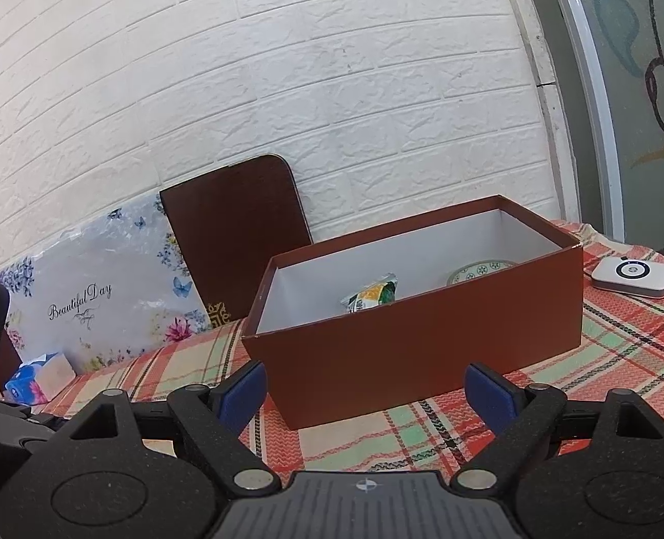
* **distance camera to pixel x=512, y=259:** 41 cm
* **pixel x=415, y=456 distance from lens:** 25 cm
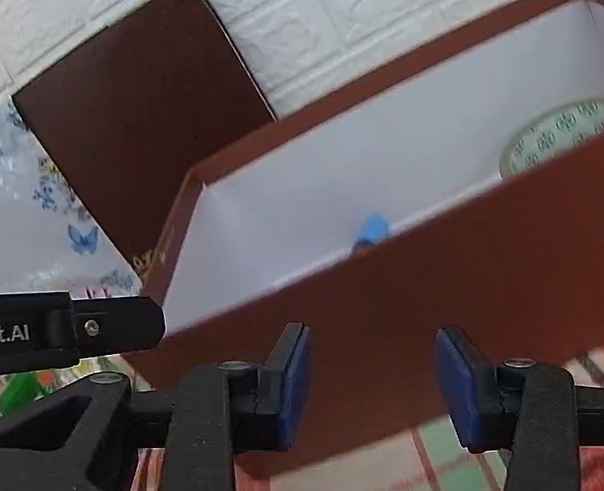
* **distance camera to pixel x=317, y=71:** 54 cm
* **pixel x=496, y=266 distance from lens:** 21 cm
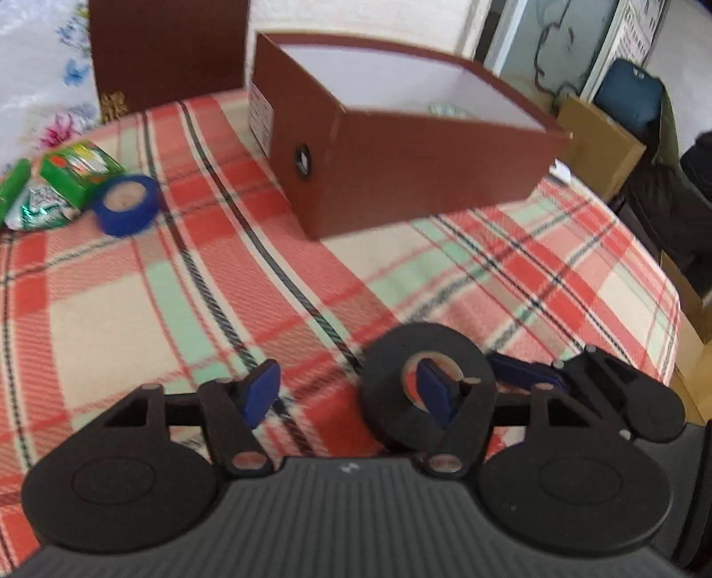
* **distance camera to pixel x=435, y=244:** 26 cm
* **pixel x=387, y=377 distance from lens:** 16 cm
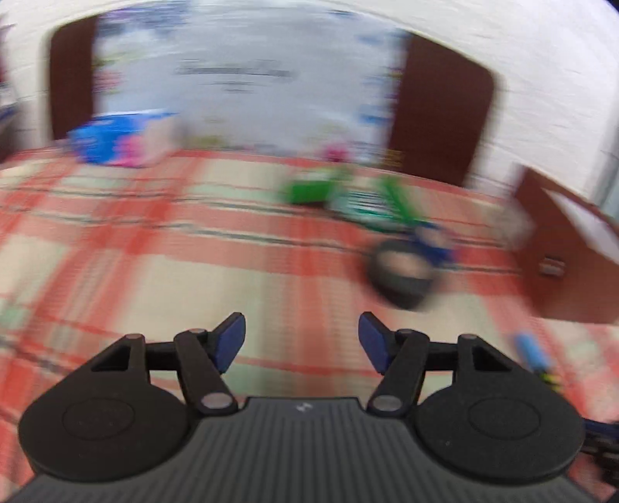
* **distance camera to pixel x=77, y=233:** 23 cm
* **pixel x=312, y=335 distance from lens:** 19 cm
